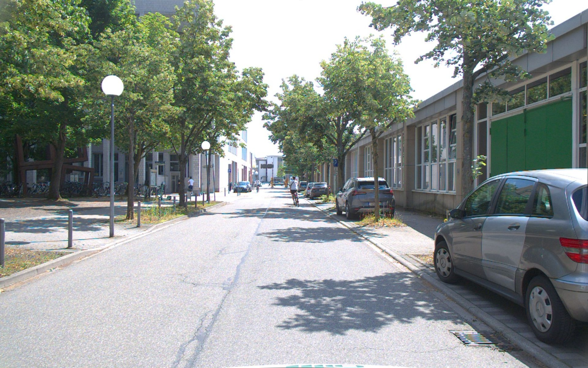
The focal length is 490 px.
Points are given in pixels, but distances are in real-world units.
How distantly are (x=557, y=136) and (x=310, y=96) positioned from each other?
45.4ft

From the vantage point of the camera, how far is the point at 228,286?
7.28 m

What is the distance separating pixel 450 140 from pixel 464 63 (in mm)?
11386

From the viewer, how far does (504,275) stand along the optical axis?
18.9 ft

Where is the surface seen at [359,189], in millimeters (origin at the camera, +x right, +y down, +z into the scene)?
(2394, 301, 19623)

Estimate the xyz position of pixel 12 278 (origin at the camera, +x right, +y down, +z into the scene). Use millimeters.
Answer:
(-4343, 1404, 7491)

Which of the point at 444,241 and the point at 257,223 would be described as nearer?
the point at 444,241

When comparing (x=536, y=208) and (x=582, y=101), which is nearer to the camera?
(x=536, y=208)

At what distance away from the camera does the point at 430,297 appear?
6.81m

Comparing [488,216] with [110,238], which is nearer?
[488,216]

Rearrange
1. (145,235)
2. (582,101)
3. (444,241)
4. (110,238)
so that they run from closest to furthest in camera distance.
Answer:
(444,241)
(582,101)
(110,238)
(145,235)

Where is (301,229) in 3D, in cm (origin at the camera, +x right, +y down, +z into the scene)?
(8, 148, 1591)

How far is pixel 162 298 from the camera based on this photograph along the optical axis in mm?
6538

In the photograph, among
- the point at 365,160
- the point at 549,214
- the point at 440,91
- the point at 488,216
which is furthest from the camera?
the point at 365,160

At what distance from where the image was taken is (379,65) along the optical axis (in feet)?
53.4

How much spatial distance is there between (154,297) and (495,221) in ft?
14.6

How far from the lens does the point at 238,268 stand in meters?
8.72

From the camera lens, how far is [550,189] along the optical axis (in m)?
5.02

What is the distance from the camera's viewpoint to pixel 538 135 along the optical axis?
13255 millimetres

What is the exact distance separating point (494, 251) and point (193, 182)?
45547 mm

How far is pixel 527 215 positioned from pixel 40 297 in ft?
20.2

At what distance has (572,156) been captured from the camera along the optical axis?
11.7 m

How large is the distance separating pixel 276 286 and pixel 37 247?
21.2 ft
